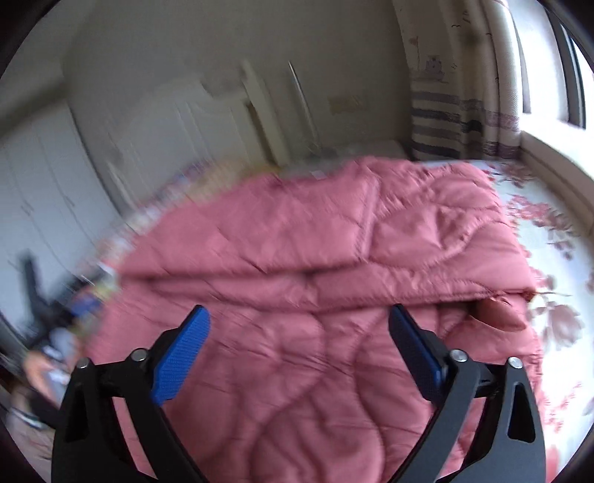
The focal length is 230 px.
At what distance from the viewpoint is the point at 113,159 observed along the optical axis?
1384 mm

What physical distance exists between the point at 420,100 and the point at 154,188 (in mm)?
1770

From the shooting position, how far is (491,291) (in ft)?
0.386

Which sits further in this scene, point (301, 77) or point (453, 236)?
point (301, 77)

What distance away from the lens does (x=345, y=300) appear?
0.579 ft

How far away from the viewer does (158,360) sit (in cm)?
6.1

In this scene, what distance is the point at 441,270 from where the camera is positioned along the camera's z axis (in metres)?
0.158

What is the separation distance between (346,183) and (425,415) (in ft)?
0.987

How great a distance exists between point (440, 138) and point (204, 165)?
110.2cm

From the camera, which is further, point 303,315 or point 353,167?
point 353,167

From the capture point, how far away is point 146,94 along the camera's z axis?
1016 millimetres

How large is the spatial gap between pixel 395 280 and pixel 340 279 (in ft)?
0.161

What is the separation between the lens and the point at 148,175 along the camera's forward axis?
4.620 feet

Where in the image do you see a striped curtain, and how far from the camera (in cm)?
(457,119), 44.1 cm

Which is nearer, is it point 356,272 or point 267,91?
point 356,272

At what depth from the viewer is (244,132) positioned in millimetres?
1058

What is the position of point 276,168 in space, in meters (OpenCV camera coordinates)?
(-0.107, -0.392, 1.112)

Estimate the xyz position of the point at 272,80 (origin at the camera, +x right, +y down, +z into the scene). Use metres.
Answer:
(-0.122, -0.791, 0.881)
